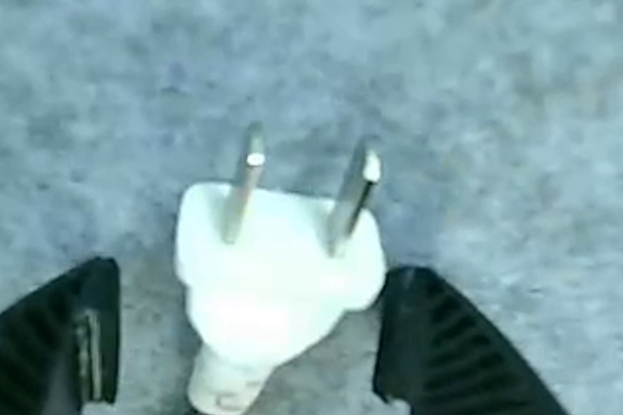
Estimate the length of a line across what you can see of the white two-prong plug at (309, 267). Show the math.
Physical size ≈ 2.4 cm
Edge pixels: (178, 275), (386, 263)
Size in the image = √((386 − 178)² + (275 − 263)²) = 208 px
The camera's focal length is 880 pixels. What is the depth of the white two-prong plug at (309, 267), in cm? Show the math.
Distance from the camera = focal length × physical size / size in the image = 880 × 2.4 / 208 = 10.2 cm
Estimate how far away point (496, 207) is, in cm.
10.2
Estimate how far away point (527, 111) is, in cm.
9.3
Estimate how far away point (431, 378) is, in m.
0.098
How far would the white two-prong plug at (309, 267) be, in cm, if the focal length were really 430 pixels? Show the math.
Distance from the camera = focal length × physical size / size in the image = 430 × 2.4 / 208 = 5.0 cm
